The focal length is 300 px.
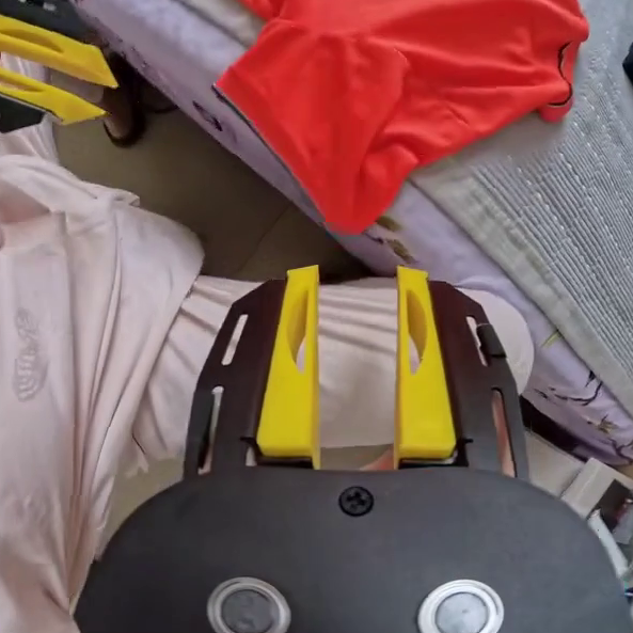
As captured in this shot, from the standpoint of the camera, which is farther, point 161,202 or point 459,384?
point 161,202

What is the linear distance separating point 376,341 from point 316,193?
0.142 meters

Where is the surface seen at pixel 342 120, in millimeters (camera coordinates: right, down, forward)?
(18, -170, 225)

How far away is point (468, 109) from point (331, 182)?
0.161m

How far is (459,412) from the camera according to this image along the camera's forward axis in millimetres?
65

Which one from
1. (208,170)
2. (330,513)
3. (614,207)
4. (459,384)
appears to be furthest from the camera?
(208,170)

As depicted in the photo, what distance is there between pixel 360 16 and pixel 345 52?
2.06 inches

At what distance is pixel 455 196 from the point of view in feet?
0.846

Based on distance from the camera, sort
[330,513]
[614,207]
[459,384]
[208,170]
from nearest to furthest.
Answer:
[330,513], [459,384], [614,207], [208,170]

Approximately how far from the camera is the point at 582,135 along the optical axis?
0.829ft

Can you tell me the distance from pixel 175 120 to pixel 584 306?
0.994m

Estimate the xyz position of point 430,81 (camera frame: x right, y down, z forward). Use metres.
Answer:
(0.105, -0.225, 0.217)

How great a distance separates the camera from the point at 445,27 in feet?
0.635

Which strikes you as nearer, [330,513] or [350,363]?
[330,513]

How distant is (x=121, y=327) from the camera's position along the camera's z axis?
234 mm

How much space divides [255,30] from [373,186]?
201 millimetres

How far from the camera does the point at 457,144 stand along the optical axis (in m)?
0.230

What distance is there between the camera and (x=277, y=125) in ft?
0.767

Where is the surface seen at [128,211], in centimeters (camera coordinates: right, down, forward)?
(-22.0, -10.9, 29.8)

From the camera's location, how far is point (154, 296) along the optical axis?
0.272 metres

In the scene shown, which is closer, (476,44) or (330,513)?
(330,513)

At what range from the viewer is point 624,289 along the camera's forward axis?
309 millimetres

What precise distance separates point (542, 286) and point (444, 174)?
183mm
